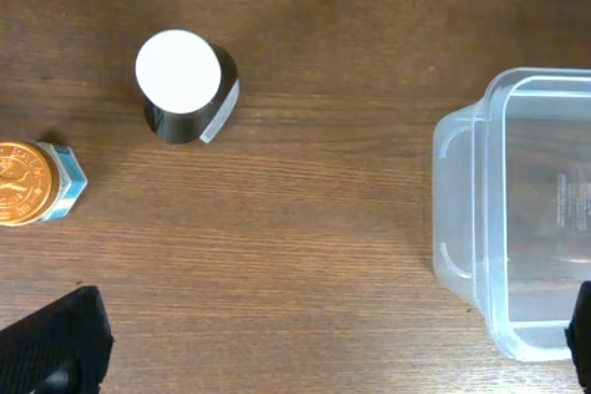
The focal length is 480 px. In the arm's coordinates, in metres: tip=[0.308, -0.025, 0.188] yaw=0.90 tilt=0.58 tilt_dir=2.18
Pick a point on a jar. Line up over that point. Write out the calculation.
Jar: at (22, 185)
Going straight down, the gripper lands at: (280, 227)
Offset right in the image ≈ -0.122 m
Offset up in the image ≈ 0.025 m
Image right, in the arm's axes = (cos(yaw), sin(yaw)) = (cos(0.90), sin(0.90)) = (0.622, 0.783)
Image up, in the arm's axes = (-sin(yaw), cos(yaw)) = (-0.783, 0.622)
Move = offset right * image right + offset up * image up = -0.122 * (0.622, 0.783) + 0.025 * (-0.783, 0.622) = (-0.095, -0.080) m
Target = tip + move = (0.308, -0.025) + (-0.095, -0.080) = (0.213, -0.105) m
Length of the move = sqrt((-0.095)^2 + (-0.080)^2) = 0.124 m
Lined up already (within 0.02 m)? 0.124 >= 0.02, so no
